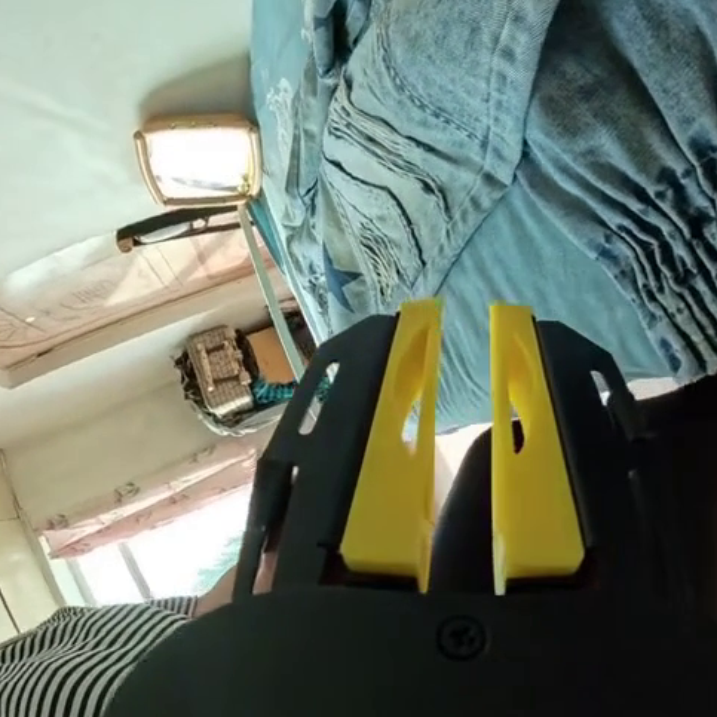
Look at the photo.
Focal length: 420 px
Question: depth check: the spot at (673, 361) beyond the spot at (187, 509)?
Answer: No

Question: how far away is the spot at (368, 230) from the camera in this shot
A rough figure will do.
Answer: 531 millimeters

Question: What's nearer the camera in this picture, the spot at (248, 288) or the spot at (515, 171)?
Answer: The spot at (515, 171)

Question: What distance separates the spot at (498, 187) from the camera? A rough figure will do.
Answer: 262 millimeters

